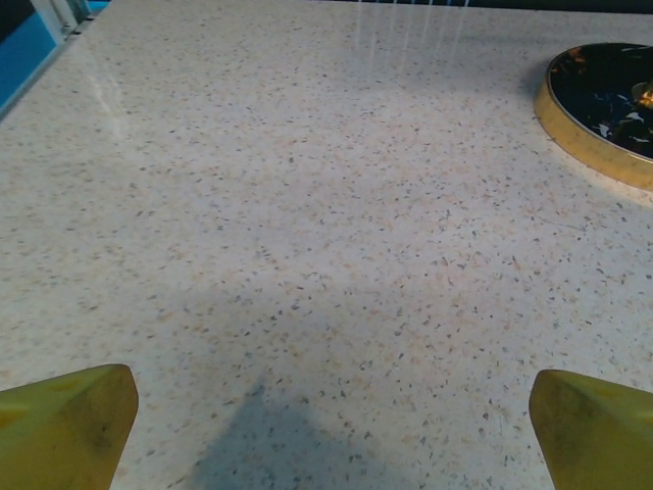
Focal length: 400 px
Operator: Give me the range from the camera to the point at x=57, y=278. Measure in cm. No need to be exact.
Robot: Estimated at 22 centimeters.
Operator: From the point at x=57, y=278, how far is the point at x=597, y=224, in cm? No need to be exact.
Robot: Just about 31 centimeters.
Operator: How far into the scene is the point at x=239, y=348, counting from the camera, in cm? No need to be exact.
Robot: It's roughly 19 centimeters from the lens.
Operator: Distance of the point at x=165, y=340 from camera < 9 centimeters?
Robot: No.
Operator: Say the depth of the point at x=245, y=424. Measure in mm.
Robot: Its depth is about 172 millimeters.
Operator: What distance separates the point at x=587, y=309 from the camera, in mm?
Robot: Roughly 205 millimeters from the viewpoint.
